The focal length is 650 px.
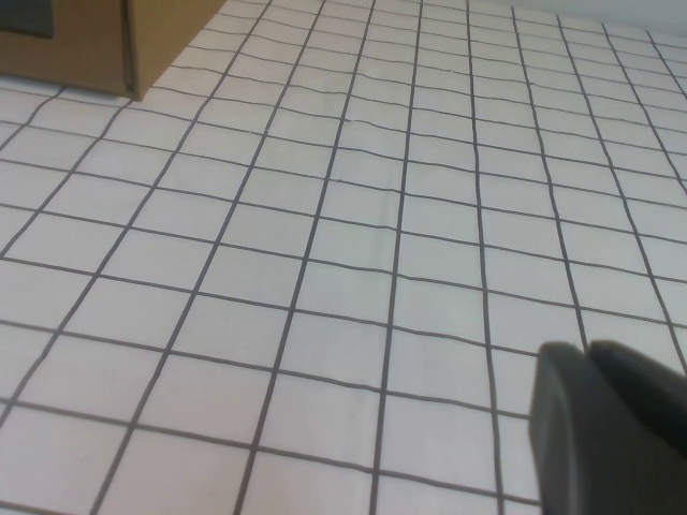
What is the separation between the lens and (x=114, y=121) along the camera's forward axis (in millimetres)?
419

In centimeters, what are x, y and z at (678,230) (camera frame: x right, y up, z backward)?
(21.0, 2.1, -39.9)

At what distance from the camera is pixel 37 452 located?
0.788 ft

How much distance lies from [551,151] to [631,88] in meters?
0.16

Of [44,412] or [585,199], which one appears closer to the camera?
[44,412]

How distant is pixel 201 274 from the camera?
32.1cm

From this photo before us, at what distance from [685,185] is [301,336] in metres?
0.30

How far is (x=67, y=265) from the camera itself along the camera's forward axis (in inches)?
12.42

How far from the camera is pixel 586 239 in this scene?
1.248ft

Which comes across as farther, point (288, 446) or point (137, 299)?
point (137, 299)

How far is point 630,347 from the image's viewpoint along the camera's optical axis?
315mm

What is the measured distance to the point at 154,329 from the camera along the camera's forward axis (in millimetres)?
290

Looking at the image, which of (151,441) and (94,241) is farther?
(94,241)

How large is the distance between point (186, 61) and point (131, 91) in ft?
0.24

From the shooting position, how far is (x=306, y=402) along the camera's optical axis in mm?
269

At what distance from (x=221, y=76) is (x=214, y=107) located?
0.05 meters

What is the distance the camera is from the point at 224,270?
0.33 metres

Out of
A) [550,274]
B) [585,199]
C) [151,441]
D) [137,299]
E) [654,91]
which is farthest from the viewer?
[654,91]

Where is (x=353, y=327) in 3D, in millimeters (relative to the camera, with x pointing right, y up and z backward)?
(9, -30, -305)

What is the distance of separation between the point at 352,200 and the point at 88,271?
15.3 centimetres

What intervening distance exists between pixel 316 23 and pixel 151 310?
37.6cm

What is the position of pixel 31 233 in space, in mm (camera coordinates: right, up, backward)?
(-153, 16, -330)

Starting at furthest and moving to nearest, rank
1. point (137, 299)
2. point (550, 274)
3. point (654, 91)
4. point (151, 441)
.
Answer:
point (654, 91)
point (550, 274)
point (137, 299)
point (151, 441)
